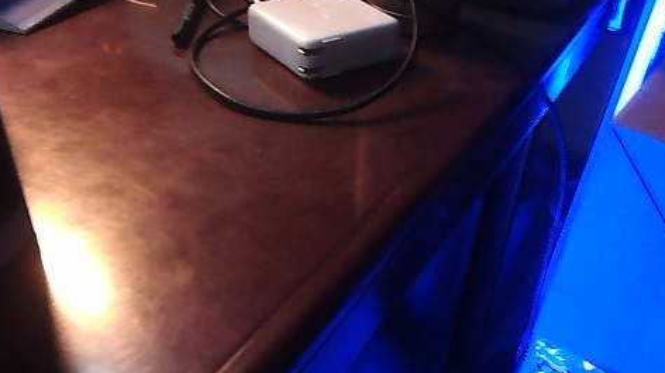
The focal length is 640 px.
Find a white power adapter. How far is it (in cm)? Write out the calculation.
Position in the image: (324, 33)
Edge pixels: (258, 45), (396, 21)
Apparent span = √((396 - 258)² + (45 - 21)²) = 140 px
Physical span ≈ 9.5 cm
Distance from the camera = focal length · physical span / apparent span = 640 · 9.5 / 140 = 43.4 cm
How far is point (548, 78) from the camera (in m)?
0.468
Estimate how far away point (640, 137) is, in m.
0.325
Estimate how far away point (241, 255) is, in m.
0.276
